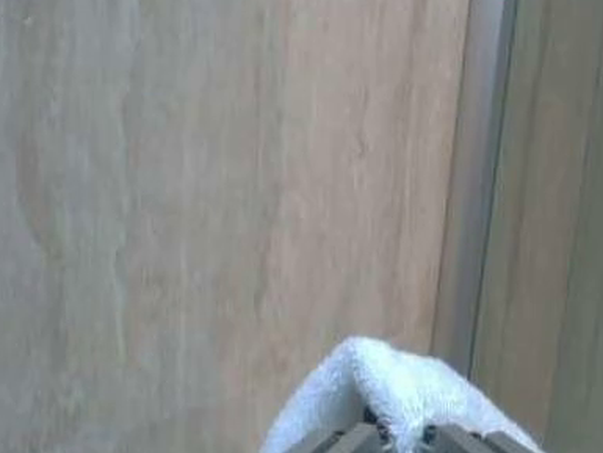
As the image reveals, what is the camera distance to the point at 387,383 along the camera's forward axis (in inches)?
6.64

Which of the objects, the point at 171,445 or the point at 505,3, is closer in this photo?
the point at 171,445

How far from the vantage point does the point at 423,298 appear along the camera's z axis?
529mm

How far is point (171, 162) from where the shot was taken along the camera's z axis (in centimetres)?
35.6

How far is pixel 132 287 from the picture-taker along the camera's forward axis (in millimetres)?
355

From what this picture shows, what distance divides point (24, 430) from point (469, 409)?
284mm

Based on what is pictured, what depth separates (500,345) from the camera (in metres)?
0.516

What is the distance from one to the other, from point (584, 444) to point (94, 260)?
17.26 inches

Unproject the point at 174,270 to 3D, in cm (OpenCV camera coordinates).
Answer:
(-8.6, 2.3, 37.0)

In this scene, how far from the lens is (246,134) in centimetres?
38.3

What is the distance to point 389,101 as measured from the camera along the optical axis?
456 mm

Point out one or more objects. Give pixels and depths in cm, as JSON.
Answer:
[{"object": "towel", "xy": [370, 387], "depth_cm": 17.1}]

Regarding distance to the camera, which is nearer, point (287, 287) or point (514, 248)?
point (287, 287)

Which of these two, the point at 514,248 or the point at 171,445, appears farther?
the point at 514,248

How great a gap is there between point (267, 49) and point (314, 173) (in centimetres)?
8.4

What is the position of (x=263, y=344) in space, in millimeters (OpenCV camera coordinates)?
(-29, 72, 424)

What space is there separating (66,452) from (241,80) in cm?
21.9

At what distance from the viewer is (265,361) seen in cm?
42.7
